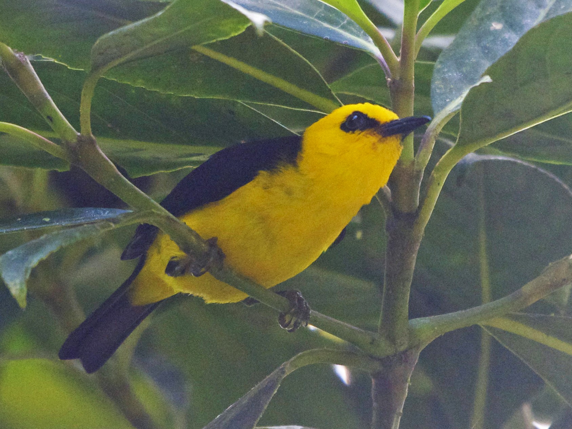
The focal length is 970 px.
Q1. Looking at the bird at (253, 220), how wide is it?
Options: 4 centimetres | 3 centimetres | 6 centimetres
A1. 6 centimetres

Q2. Quick question, how long is the bird at (253, 220)?
Options: 3 centimetres | 7 centimetres | 1 centimetre | 14 centimetres
A2. 14 centimetres

Q3. So how far away from us is the bird at (253, 220) in this picture?
Options: 30 centimetres | 16 centimetres
A3. 30 centimetres

